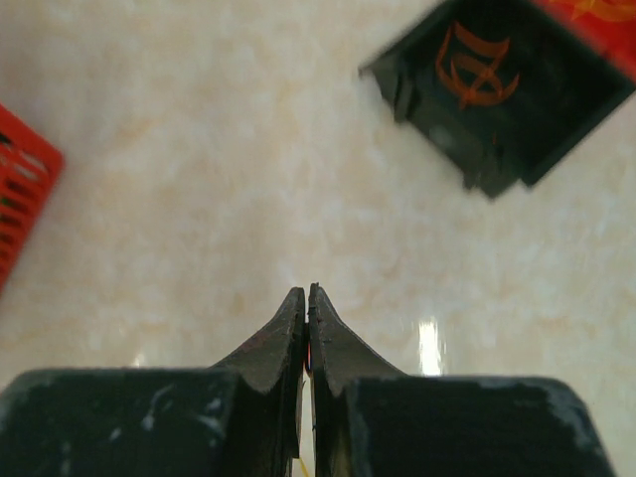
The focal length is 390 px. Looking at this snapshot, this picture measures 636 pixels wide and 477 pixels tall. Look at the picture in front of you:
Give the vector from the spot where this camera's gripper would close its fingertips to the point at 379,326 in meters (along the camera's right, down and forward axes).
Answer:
(0.057, 0.054, 0.190)

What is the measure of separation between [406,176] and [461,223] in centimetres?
6.6

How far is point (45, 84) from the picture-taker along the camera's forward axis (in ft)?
1.338

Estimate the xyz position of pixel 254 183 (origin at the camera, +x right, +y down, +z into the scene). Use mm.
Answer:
(-60, -56, 372)

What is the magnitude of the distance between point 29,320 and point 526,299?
45.1 cm

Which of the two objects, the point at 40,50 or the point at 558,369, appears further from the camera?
the point at 40,50

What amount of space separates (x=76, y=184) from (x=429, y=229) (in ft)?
1.135

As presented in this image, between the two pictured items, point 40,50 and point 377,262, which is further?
point 40,50

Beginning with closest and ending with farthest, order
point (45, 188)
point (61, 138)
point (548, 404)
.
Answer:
point (548, 404), point (45, 188), point (61, 138)

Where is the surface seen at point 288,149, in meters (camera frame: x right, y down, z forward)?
(-0.028, -0.089, 0.377)

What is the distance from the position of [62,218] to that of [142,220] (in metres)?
0.082

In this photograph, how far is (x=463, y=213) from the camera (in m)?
0.354

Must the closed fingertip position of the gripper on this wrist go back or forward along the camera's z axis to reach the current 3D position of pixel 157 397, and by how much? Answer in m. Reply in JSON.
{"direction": "back", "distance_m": 0.117}

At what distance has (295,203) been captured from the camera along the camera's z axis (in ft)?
1.200

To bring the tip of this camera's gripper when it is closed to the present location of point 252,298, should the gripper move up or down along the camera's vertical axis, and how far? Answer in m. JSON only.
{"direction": "down", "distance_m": 0.031}

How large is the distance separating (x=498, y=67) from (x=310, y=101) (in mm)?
178

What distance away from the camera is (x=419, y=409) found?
0.032m

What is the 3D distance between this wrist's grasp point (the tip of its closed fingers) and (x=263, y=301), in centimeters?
20.8

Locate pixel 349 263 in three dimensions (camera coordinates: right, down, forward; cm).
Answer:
(2.8, 2.0, 35.1)

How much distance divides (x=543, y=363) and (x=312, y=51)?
1.191ft

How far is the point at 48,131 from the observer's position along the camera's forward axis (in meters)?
0.396

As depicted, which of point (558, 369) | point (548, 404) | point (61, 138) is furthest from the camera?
point (61, 138)

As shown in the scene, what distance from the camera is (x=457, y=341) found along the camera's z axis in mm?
333

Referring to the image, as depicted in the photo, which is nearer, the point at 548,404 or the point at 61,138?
the point at 548,404

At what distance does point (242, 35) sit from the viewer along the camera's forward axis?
40.5 centimetres

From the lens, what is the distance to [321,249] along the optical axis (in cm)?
35.5

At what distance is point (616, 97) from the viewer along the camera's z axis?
28.3cm
